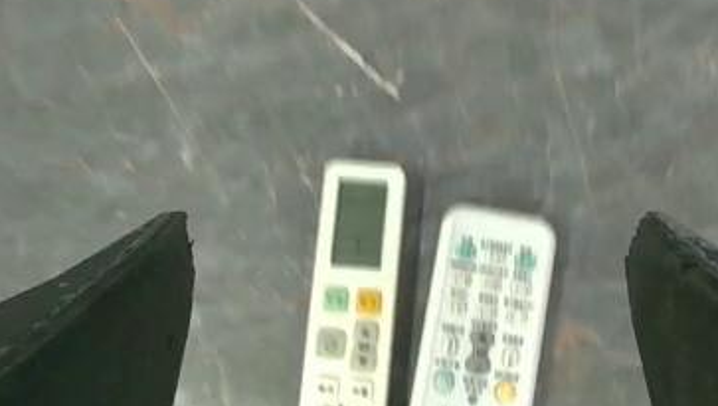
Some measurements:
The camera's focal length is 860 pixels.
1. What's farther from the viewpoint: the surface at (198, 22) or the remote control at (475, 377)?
surface at (198, 22)
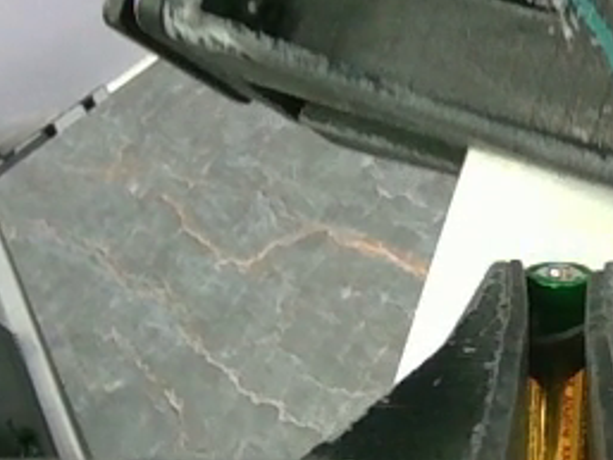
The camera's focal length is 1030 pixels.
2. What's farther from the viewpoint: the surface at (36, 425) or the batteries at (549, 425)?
surface at (36, 425)
